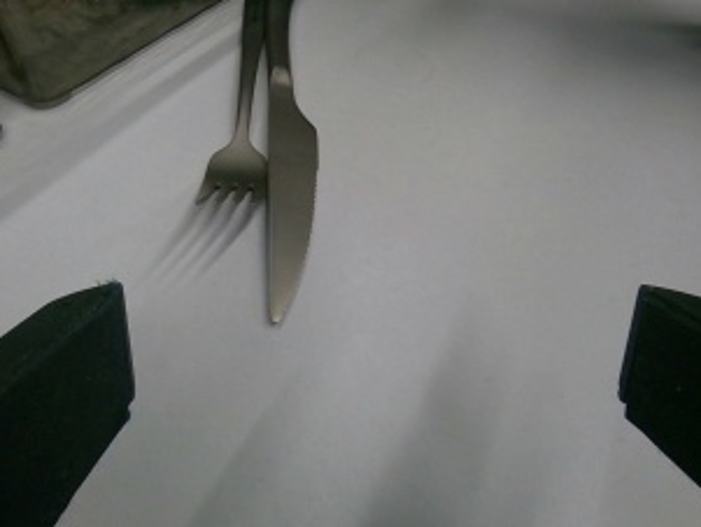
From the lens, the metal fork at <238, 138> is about 8 inches away.
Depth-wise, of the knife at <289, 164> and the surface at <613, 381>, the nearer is the surface at <613, 381>.
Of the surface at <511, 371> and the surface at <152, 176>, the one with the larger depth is the surface at <152, 176>.
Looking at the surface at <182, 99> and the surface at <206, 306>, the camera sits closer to the surface at <206, 306>.
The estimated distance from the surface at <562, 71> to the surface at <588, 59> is 1 inch.
